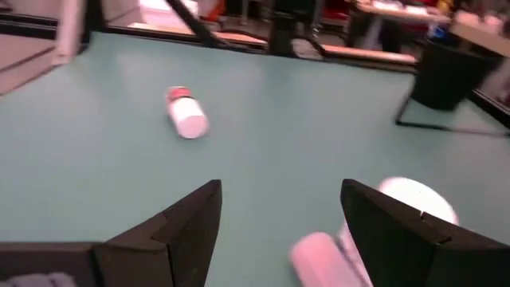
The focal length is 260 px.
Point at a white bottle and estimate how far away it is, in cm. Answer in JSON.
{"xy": [186, 115], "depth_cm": 27.9}
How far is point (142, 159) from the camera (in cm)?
26.1
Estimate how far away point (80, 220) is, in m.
0.20
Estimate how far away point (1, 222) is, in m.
0.19
